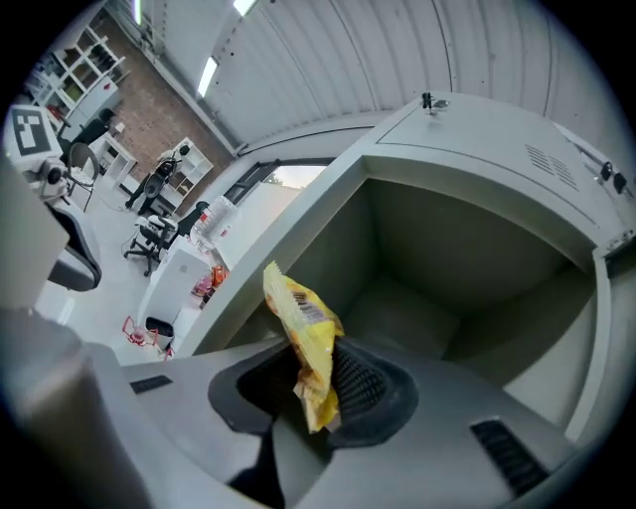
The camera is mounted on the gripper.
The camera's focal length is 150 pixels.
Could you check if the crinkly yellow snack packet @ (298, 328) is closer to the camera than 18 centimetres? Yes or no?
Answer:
yes
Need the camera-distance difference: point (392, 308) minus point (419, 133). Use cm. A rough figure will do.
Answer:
28 centimetres
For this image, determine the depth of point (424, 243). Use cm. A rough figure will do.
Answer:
19 centimetres
